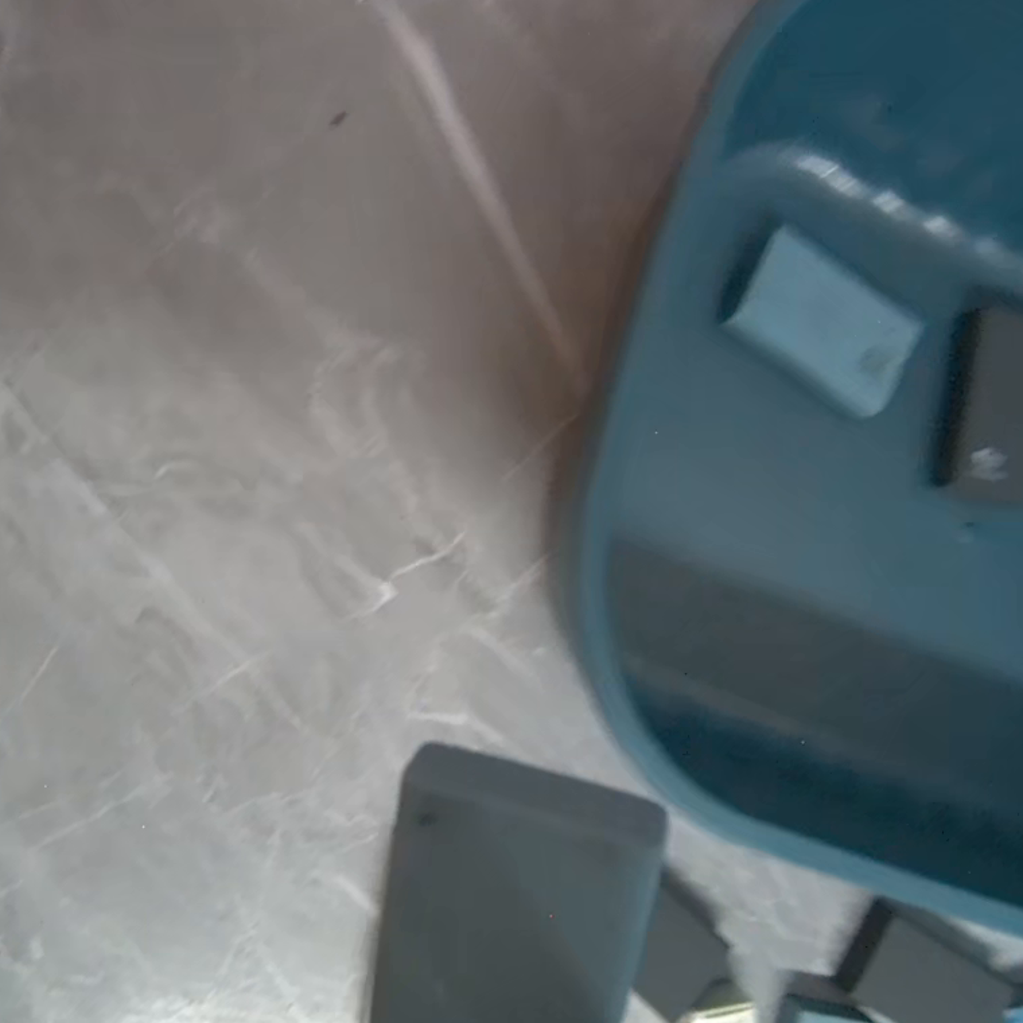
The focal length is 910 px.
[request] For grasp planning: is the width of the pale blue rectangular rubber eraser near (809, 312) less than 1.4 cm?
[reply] no
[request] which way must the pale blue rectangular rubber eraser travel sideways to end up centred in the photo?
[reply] left
